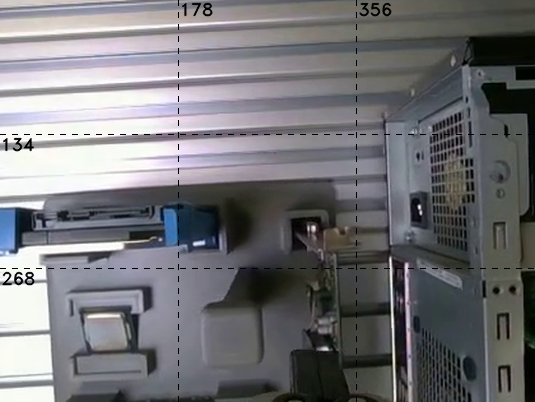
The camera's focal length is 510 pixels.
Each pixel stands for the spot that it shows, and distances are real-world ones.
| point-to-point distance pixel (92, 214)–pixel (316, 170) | 0.192 m |
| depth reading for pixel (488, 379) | 0.206 m |
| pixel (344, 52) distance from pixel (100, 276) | 0.245 m |
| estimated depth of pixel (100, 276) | 0.372 m |
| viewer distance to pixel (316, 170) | 0.379 m |
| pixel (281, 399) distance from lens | 0.115 m |
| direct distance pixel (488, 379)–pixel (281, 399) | 0.131 m |
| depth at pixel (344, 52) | 0.378 m |
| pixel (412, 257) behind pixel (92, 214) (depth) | 0.083 m |
